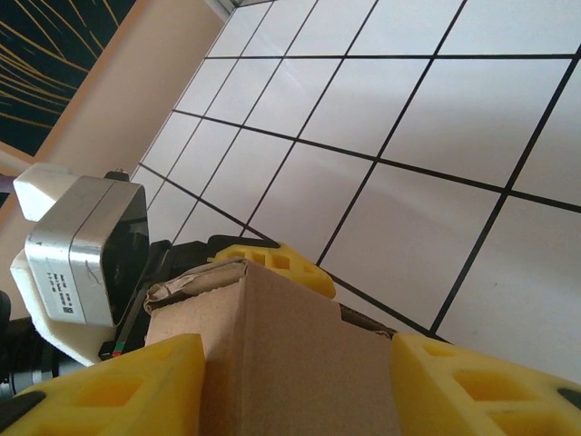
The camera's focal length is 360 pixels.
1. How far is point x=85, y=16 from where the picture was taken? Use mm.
524 mm
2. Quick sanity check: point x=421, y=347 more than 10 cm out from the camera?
Nope
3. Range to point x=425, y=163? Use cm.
26.3 cm
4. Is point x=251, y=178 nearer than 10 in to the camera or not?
Nope
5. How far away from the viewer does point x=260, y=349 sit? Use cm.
9.4 cm
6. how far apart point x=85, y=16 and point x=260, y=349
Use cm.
62.0 cm
